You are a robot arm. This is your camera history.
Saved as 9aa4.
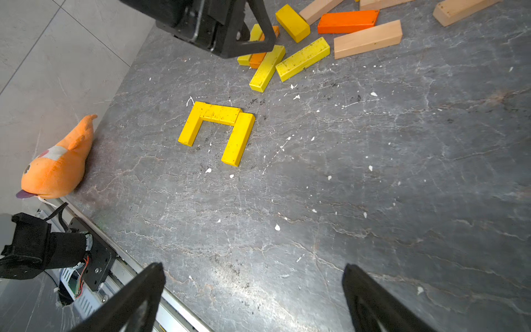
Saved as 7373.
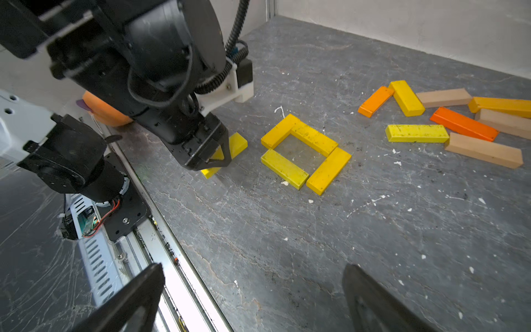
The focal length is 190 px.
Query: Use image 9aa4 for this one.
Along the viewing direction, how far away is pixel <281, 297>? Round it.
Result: 9 in.
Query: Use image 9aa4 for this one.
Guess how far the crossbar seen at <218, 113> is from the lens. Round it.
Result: 14 in.
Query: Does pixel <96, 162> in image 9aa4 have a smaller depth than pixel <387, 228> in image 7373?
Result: Nope.
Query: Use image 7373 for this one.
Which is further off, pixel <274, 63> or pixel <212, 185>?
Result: Pixel <274, 63>.
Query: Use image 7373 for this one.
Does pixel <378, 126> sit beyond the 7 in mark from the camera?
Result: Yep.
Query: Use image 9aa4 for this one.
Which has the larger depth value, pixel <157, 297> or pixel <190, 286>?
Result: Pixel <190, 286>.
